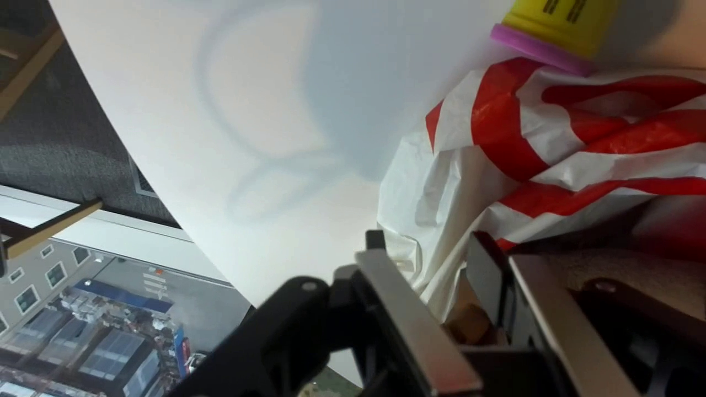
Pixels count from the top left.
Depth order question: does pixel (321, 216) come after pixel (677, 53) going away from the camera?
Options: No | Yes

Yes

Work out how far pixel (112, 159) is from the camera's viewpoint.
Options: 28.1 inches | 52.6 inches

52.6 inches

Could you estimate how far the striped bag at (513, 122) is from the camera?
Options: 8.0 inches | 17.9 inches | 5.3 inches | 11.9 inches

8.0 inches

Can you estimate how far pixel (520, 128) is from the striped bag at (513, 122)?

0.2 inches

